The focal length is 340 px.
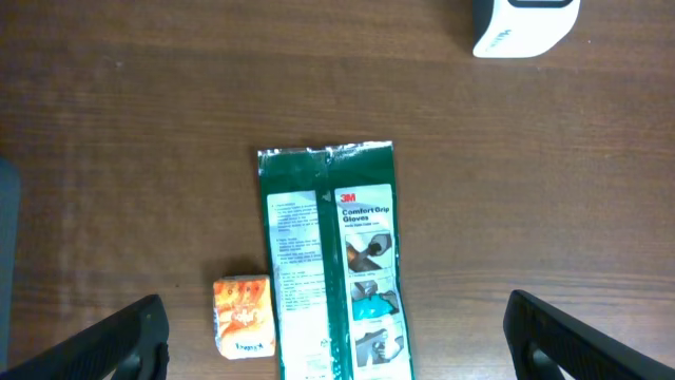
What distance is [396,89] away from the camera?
378 millimetres

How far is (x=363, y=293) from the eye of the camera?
34.7cm

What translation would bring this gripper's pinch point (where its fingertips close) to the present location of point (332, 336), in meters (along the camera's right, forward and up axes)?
(-0.005, 0.248, -0.112)

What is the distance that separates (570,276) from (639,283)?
0.292 feet

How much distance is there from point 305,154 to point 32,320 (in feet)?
1.019

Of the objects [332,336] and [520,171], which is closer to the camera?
[332,336]

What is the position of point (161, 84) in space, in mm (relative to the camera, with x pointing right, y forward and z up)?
(-183, 352, 110)

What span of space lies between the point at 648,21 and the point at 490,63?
21.4 cm

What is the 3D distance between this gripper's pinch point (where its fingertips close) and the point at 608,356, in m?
0.061

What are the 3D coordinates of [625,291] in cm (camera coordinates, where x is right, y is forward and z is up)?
(33.5, 39.6, -11.8)

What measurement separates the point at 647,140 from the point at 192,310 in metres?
0.554

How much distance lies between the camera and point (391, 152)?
37.2 centimetres

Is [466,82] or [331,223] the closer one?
[331,223]

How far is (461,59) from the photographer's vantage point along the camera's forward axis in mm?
388

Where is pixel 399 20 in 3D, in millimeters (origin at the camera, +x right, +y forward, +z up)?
(68, 382, 191)

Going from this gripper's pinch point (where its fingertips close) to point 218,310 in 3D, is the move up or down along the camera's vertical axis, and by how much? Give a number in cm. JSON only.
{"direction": "down", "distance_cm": 8.0}

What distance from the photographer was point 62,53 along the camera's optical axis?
1.128 feet

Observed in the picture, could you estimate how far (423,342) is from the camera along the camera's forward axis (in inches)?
14.49

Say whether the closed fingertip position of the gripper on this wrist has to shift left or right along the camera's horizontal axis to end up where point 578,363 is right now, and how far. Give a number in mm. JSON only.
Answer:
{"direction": "right", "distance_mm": 49}

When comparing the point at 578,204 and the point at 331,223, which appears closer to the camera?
the point at 331,223

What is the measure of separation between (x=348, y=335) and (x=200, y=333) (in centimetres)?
14.9

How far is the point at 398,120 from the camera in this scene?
0.377 meters

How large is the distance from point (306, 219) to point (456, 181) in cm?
17.1

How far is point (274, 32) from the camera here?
0.367 m

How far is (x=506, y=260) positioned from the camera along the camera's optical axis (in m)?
0.382
